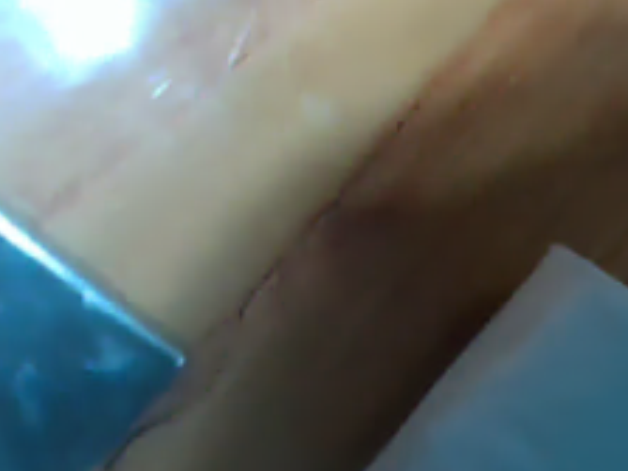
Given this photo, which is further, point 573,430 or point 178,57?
point 178,57

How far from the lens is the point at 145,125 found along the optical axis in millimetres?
306

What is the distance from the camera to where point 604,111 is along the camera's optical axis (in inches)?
12.48

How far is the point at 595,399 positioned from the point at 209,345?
4.20 inches

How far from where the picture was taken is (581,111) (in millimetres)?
316

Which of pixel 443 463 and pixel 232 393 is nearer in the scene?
pixel 443 463

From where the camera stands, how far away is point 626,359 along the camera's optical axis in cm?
24.4

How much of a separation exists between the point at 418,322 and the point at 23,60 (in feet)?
0.367

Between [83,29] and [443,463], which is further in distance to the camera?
[83,29]

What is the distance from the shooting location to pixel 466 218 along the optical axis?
1.038ft

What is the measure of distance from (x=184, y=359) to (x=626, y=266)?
11.5 centimetres

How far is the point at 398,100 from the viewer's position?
31.1 cm

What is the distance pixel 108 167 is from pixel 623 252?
0.130 metres

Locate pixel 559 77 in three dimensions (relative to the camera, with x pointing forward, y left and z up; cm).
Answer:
(31.5, -6.1, 3.9)

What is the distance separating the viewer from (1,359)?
11.90 inches

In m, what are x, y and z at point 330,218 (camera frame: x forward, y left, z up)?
(0.313, -0.004, 0.004)

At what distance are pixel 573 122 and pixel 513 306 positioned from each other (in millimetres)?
63

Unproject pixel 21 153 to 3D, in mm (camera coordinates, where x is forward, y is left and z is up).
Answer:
(303, 67, 19)

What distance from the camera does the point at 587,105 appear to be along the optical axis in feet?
1.038

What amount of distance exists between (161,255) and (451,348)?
0.249ft

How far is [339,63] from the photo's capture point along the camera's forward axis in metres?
0.309
